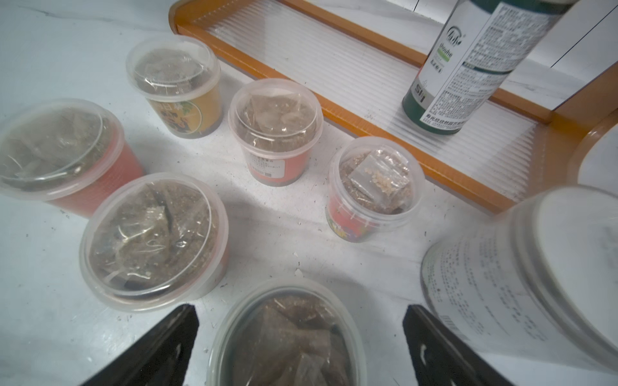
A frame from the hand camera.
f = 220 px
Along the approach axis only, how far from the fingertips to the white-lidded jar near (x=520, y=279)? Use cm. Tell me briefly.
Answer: Looks like 2cm.
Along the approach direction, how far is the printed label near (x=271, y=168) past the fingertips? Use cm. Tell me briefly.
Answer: 12cm ahead.
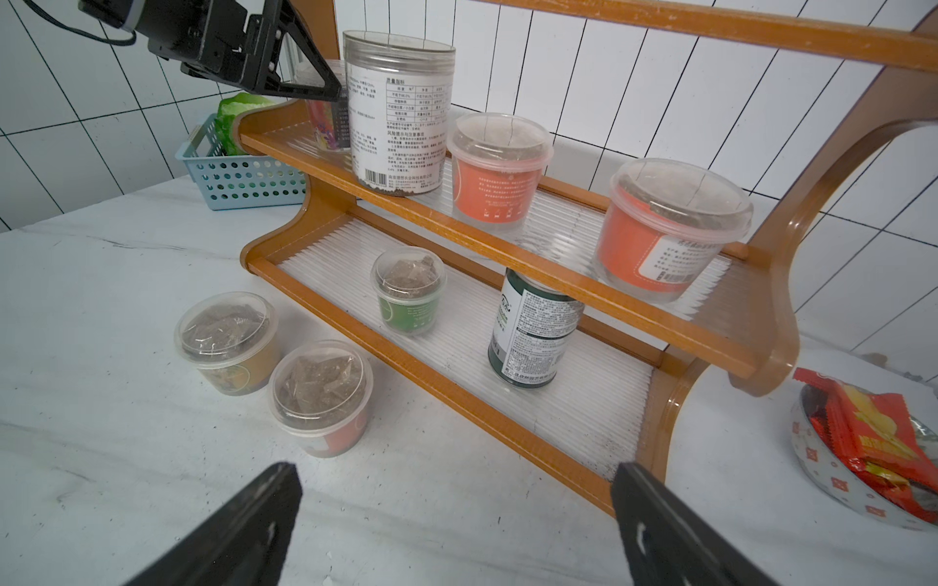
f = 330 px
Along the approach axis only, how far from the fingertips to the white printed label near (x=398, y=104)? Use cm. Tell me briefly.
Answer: Looks like 21cm.
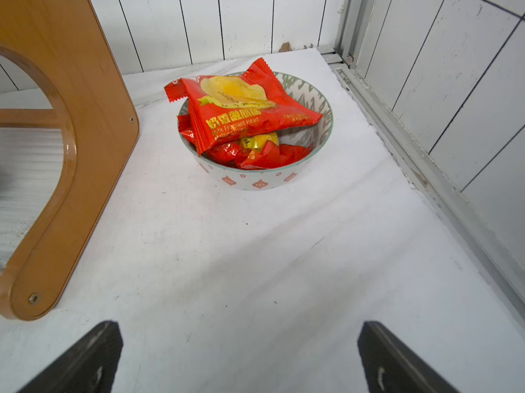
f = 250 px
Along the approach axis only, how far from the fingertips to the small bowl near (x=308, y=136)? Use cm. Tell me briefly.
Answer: Looks like 14cm.
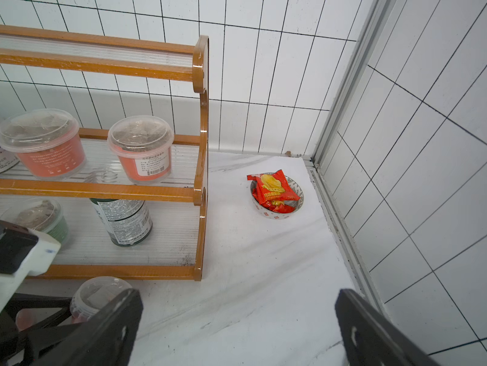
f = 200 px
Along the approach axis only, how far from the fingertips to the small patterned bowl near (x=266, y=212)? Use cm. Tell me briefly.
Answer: Looks like 29cm.
